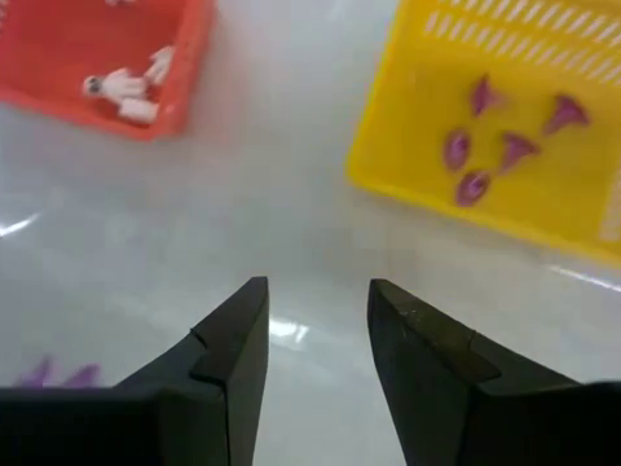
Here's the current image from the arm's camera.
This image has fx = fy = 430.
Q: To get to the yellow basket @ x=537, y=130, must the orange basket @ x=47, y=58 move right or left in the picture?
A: Right
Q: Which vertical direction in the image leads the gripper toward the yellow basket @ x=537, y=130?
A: Up
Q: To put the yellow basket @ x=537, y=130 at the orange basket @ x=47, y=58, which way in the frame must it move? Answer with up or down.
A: Up
